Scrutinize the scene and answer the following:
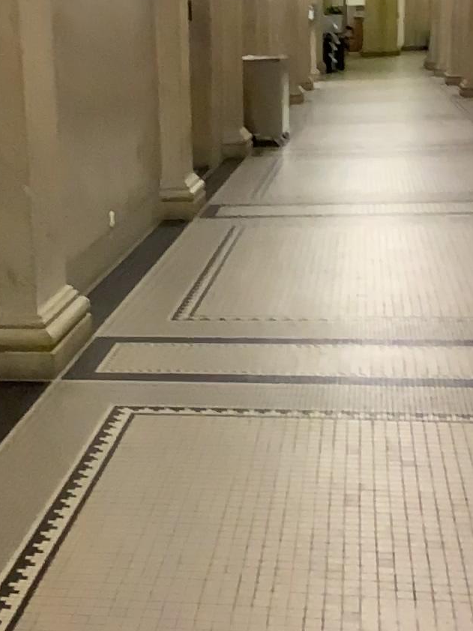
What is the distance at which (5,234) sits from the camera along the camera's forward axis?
4.84 m

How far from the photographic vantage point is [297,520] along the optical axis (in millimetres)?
3509

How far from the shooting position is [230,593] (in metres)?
3.06

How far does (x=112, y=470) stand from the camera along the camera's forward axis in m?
3.93

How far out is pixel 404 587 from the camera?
3.08 metres

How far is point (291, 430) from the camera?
4270mm

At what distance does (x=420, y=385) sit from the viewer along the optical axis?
15.4ft
